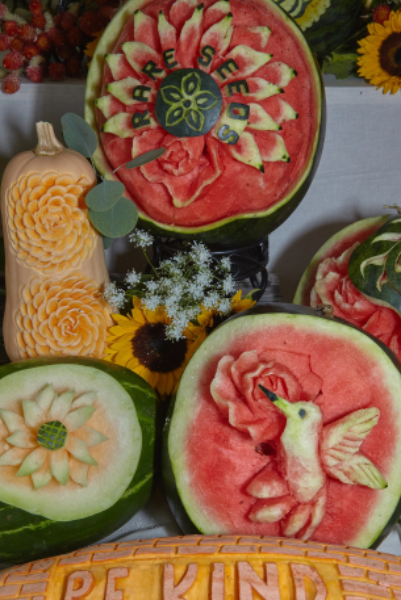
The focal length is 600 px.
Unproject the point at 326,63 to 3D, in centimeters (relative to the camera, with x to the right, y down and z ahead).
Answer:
(23, -43, 111)

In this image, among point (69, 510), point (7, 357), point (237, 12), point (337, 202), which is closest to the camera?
point (69, 510)

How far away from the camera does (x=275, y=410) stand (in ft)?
2.22

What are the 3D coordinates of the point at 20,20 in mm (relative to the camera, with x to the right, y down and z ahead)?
(-324, -502, 1101)

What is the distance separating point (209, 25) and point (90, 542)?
692mm

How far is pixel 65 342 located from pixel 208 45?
0.44 m

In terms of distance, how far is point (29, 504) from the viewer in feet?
2.28

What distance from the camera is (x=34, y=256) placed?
0.83 meters

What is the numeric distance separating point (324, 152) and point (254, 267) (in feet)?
0.90

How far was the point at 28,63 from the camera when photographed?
3.71ft

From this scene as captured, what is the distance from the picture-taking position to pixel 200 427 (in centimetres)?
72

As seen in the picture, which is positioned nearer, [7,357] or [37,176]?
[37,176]

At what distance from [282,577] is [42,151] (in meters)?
0.61

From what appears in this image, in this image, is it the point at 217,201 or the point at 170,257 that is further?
the point at 170,257

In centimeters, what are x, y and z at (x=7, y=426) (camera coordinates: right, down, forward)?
(-24, 15, 72)

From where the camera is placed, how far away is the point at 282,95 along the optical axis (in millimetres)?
832

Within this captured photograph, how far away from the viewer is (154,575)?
24.0 inches

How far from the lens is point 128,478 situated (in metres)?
0.74

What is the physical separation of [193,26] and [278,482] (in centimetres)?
58

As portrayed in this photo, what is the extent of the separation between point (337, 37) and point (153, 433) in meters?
0.79

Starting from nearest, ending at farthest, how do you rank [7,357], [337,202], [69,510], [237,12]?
[69,510] → [237,12] → [7,357] → [337,202]

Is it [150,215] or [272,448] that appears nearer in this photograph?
[272,448]

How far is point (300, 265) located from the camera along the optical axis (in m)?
1.28
